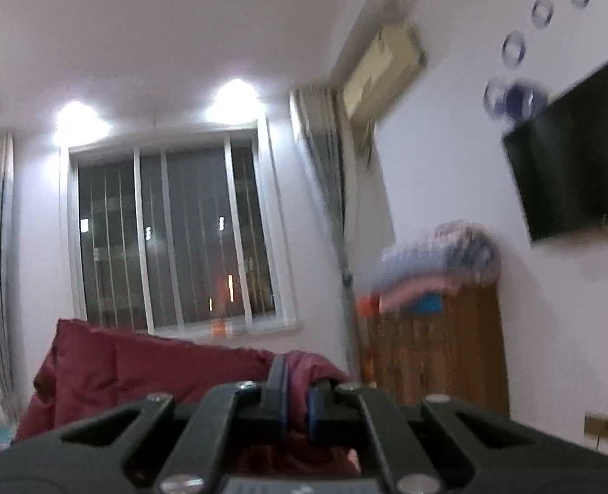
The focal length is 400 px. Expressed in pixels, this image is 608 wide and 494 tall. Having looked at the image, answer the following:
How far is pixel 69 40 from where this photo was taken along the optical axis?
1630mm

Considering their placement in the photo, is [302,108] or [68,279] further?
[302,108]

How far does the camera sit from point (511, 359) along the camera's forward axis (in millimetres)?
1414

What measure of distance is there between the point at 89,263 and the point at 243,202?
3.550ft

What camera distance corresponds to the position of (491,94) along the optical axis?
4.514 ft

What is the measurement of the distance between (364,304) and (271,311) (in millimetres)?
613

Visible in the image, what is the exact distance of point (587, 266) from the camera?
1037mm

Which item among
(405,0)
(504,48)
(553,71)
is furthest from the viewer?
(405,0)

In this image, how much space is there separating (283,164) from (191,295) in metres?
1.004

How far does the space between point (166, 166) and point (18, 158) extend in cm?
109.5

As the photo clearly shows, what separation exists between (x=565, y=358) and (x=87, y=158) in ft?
9.392

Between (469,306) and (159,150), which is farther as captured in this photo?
(159,150)

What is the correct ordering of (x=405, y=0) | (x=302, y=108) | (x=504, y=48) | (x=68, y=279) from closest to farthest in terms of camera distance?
(x=504, y=48) < (x=405, y=0) < (x=68, y=279) < (x=302, y=108)

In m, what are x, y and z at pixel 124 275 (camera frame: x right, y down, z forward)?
(-1.125, 0.169, 2.328)

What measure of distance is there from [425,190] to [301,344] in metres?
1.128

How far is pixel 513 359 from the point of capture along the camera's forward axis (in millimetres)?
1399

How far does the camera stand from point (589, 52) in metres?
0.889

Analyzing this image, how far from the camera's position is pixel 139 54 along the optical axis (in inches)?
75.33

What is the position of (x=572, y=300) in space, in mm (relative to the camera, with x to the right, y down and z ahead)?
(891, 162, 1105)

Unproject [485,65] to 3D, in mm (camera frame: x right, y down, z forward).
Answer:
(728, -744, 1383)

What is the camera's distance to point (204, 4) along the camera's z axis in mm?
1697

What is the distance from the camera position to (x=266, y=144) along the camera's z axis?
8.285 ft

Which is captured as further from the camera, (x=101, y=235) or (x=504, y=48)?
(x=101, y=235)
